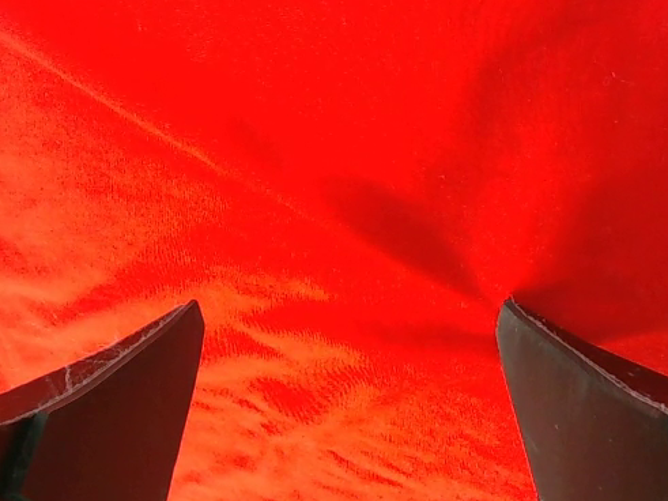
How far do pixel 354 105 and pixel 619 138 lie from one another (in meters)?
0.065

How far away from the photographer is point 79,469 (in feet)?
0.283

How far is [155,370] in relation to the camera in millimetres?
117

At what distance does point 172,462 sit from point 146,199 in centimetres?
9.7

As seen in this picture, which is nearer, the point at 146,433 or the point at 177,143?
the point at 146,433

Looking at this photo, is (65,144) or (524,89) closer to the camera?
(524,89)

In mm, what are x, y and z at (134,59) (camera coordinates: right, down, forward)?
(-63, -60, 169)

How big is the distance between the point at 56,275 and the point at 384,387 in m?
0.153

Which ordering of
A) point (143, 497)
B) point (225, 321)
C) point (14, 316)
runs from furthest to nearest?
point (14, 316) → point (225, 321) → point (143, 497)

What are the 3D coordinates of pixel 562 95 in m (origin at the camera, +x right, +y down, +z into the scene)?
(0.051, -0.034, 0.115)

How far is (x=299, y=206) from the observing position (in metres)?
0.163

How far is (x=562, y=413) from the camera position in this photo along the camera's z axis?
0.105m

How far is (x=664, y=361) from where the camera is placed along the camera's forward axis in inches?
5.02

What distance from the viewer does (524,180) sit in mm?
127

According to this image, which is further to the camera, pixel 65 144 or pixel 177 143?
pixel 65 144

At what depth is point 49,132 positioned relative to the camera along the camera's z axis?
200mm

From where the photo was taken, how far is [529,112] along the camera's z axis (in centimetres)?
12.0

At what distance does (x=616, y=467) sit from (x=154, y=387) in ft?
0.298

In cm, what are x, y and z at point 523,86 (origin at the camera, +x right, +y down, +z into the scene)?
(4.3, -3.7, 11.9)

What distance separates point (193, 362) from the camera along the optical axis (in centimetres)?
14.4

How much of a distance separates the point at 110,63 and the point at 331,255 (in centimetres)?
9.6

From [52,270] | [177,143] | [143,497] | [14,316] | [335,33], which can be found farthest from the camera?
[14,316]

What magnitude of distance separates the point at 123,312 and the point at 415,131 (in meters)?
0.151
